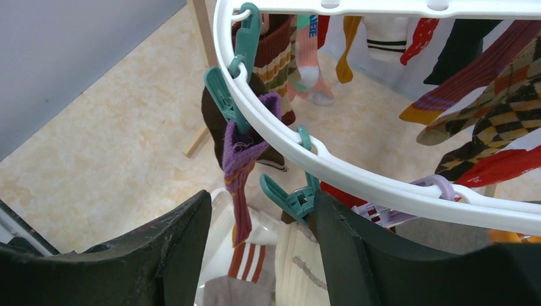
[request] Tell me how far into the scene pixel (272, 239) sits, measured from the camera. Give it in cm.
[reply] ~52.0 centimeters
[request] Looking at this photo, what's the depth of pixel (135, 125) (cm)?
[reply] ~61.1 centimeters
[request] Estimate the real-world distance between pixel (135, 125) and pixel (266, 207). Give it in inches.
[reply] ~13.5 inches
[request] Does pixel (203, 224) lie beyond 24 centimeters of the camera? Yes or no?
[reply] No
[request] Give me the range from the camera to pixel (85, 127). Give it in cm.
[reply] ~60.6 centimeters
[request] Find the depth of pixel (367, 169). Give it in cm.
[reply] ~58.8 centimeters
